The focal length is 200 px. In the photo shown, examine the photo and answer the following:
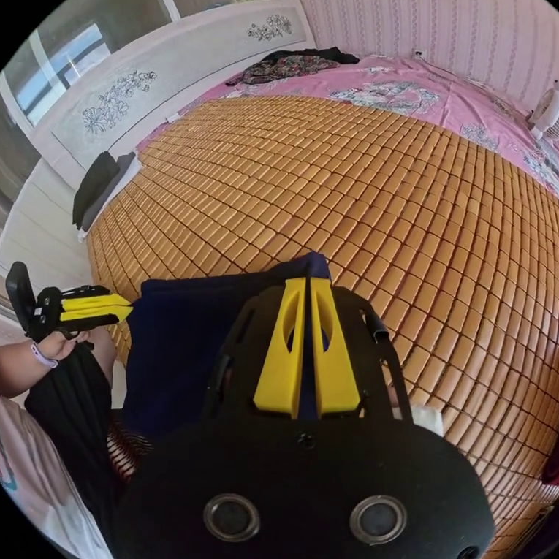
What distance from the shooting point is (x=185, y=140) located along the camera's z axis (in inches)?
22.47

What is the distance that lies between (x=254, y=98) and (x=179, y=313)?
792mm

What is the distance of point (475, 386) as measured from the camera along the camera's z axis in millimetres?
140

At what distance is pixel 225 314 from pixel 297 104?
61.8 centimetres

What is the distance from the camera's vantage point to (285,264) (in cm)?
26.7

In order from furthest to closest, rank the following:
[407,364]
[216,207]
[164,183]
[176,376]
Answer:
[164,183] → [216,207] → [176,376] → [407,364]

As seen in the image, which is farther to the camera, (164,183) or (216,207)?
(164,183)

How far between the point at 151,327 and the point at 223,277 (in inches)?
5.87

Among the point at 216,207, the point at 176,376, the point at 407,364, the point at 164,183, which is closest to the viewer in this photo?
the point at 407,364

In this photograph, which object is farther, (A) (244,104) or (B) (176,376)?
(A) (244,104)

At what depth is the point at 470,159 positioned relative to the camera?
0.252m

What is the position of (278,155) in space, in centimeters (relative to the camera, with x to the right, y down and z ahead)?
(-0.8, -25.6, 38.0)

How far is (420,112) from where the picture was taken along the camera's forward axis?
350 millimetres

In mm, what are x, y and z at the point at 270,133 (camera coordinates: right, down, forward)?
(-31, -352, 424)

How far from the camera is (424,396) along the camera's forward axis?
0.522ft

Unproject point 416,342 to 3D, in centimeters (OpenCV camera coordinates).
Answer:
(14.8, 7.0, 18.5)

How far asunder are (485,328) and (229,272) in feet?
1.145

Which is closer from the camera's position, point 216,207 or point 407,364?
point 407,364

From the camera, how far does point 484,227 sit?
201 mm

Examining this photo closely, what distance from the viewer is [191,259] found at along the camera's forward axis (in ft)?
1.064

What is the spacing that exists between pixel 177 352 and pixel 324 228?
272mm

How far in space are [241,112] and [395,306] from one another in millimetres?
738

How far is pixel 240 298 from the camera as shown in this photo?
26.4 cm
